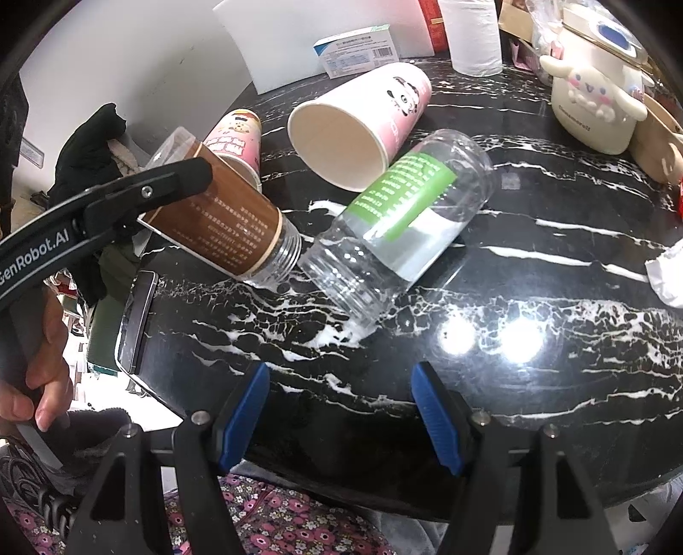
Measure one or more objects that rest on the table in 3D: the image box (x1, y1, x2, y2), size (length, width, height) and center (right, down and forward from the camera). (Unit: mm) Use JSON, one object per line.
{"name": "clear jar with green label", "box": [298, 129, 498, 326], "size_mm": [126, 47, 61], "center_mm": [43, -29, 151]}

